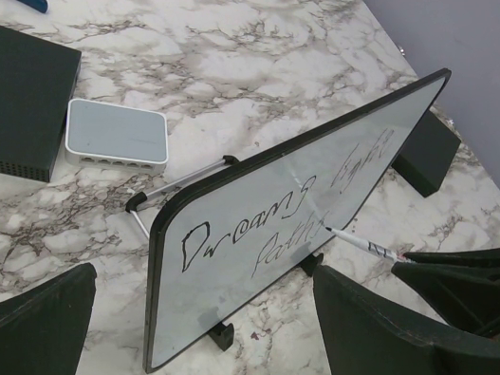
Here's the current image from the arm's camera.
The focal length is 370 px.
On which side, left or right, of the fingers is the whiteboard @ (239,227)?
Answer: Right.
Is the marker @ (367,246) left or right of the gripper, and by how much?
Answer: 14.6 centimeters to the right.
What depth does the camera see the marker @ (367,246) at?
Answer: 35.0 centimeters.
